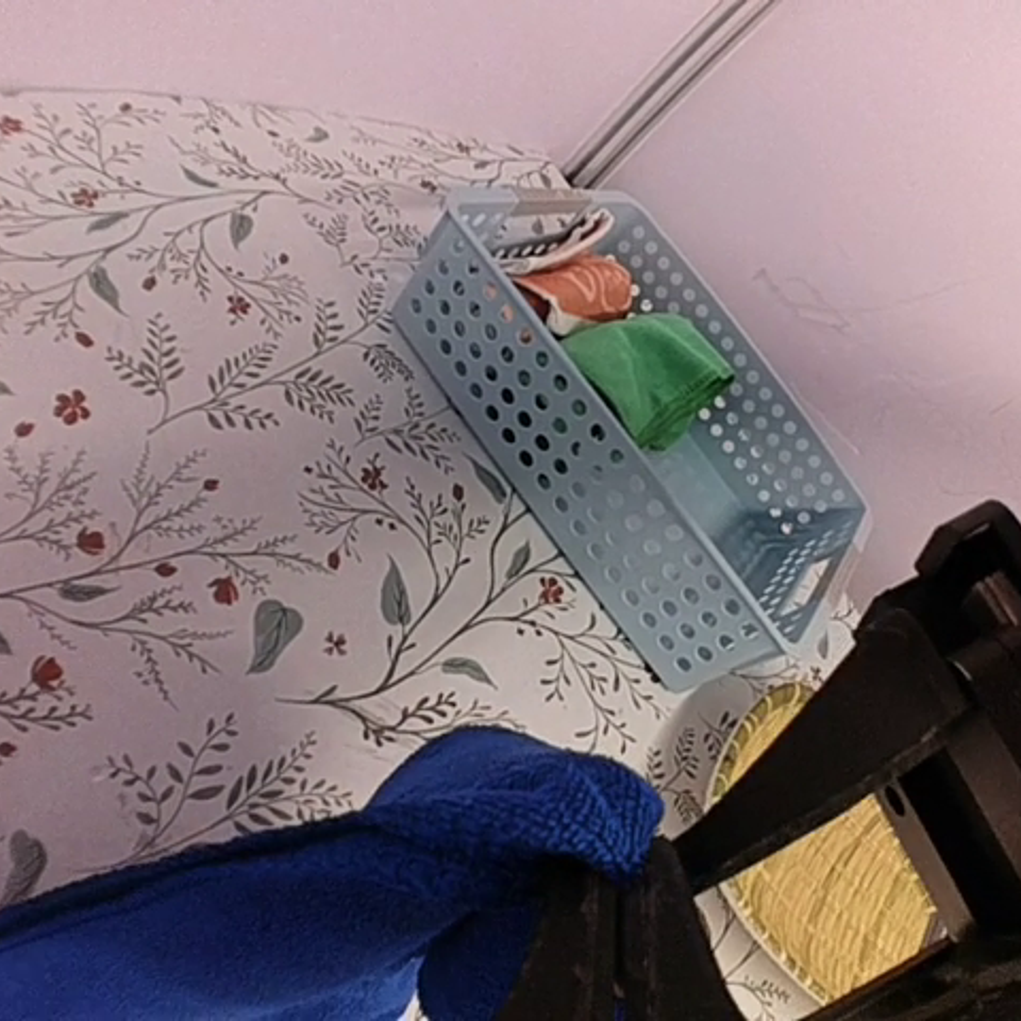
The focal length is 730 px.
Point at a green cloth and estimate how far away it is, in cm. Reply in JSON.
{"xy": [654, 366], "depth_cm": 42.2}
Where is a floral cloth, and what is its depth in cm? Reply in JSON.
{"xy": [243, 568], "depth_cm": 25.8}
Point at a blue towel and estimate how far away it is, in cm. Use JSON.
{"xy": [305, 924], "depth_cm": 9.5}
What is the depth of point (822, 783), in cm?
9.9
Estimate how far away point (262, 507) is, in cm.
27.7
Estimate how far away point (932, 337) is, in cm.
56.6
